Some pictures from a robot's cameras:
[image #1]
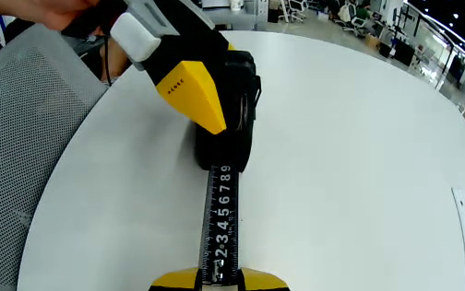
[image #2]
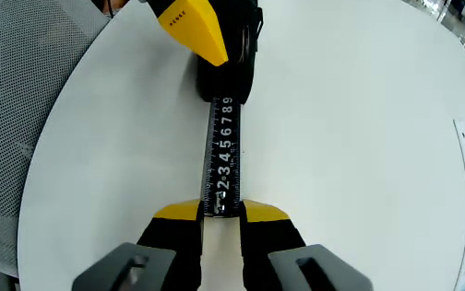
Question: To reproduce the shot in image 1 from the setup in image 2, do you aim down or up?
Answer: Up.

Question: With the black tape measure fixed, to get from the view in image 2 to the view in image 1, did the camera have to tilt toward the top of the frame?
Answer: Yes.

